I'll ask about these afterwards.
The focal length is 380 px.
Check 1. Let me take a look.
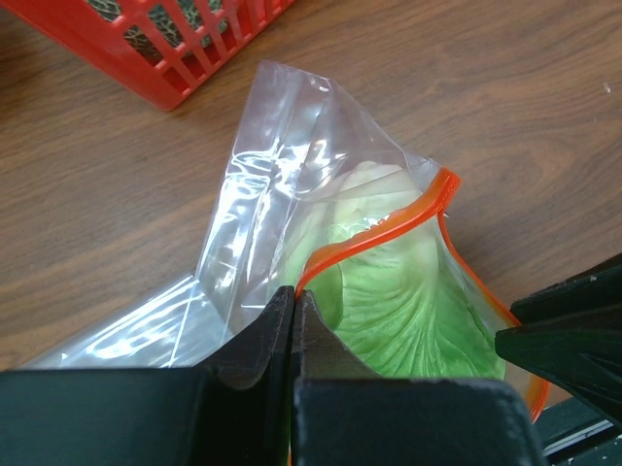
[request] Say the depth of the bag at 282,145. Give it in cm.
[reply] 27.5 cm
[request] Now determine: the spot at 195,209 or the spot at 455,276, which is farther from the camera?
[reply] the spot at 195,209
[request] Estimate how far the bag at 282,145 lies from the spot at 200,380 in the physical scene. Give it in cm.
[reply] 25.2 cm
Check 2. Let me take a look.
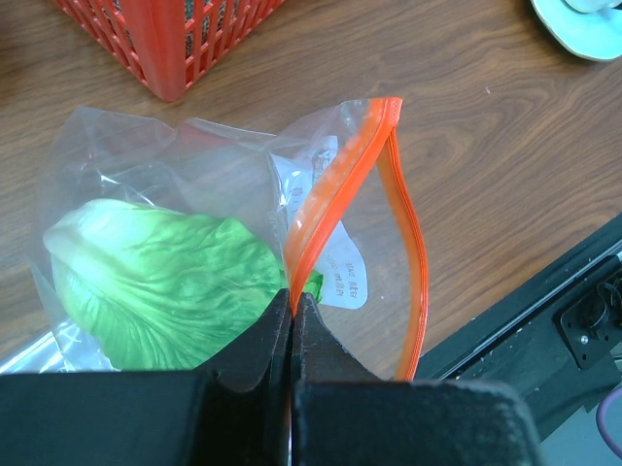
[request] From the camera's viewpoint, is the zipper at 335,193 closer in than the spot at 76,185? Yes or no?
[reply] yes
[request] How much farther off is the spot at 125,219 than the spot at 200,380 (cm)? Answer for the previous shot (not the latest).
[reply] 23.3 cm
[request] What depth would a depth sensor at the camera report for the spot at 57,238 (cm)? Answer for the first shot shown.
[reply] 26.6 cm
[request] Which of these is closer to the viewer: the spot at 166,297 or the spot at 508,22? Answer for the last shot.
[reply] the spot at 166,297
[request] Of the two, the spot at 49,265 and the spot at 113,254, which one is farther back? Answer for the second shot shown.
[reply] the spot at 49,265
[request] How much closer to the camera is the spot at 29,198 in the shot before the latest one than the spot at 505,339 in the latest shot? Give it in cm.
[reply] 13.0 cm
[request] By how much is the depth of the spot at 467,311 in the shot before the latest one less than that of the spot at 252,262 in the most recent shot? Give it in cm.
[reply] 5.4 cm
